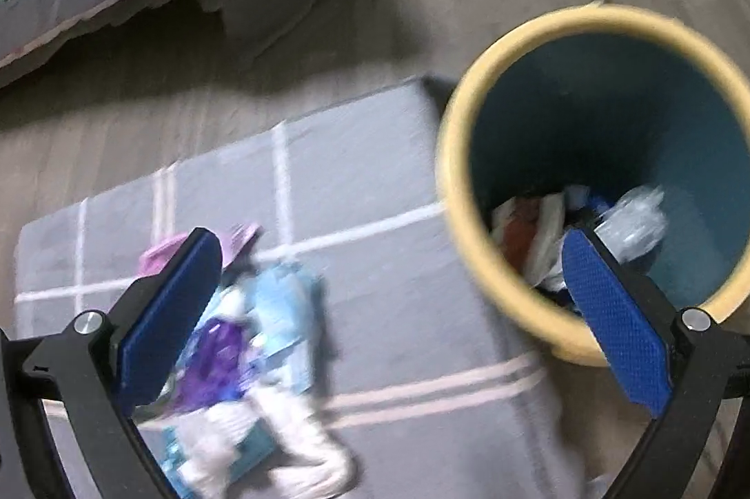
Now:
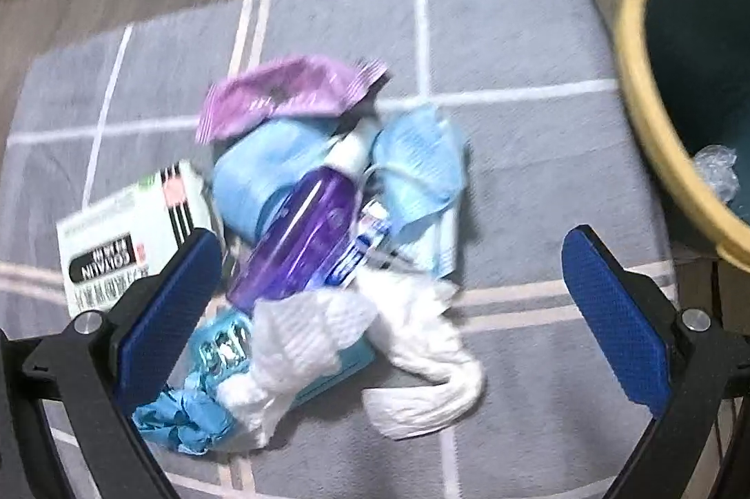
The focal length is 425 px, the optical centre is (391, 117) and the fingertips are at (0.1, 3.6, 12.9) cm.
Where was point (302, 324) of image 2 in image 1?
[204, 428]
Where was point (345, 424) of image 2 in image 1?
[269, 493]
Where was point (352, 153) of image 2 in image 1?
[235, 303]
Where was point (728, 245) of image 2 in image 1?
[563, 347]
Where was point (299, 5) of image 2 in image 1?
[195, 174]
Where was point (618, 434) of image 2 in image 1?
out of view
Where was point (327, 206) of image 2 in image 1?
[223, 344]
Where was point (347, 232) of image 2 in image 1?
[241, 361]
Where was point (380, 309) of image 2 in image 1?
[266, 414]
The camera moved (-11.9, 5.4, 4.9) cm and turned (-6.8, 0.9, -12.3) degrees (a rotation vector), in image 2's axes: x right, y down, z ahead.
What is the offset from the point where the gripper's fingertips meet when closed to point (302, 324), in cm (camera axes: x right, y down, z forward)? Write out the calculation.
Match in image 1: (204, 428)
Lens distortion: too large to triangulate
Estimated depth ≈ 16.7 cm
Right of the camera ≈ -3.9 cm
Down from the camera ≈ 9.0 cm
From the fingertips = (right, down, depth) − fingertips = (-3.9, 9.0, 16.7) − (0.1, 3.6, 12.9) = (-4.0, 5.4, 3.8) cm
Between the fingers? no
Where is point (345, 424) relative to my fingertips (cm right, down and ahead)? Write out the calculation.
Match in image 1: (269, 493)
Lens distortion: too large to triangulate
Estimated depth ≈ 18.5 cm
Right of the camera ≈ -2.5 cm
Down from the camera ≈ 16.6 cm
From the fingertips = (right, down, depth) − fingertips = (-2.5, 16.6, 18.5) − (0.1, 3.6, 12.9) = (-2.6, 13.0, 5.6) cm
Between the fingers? no
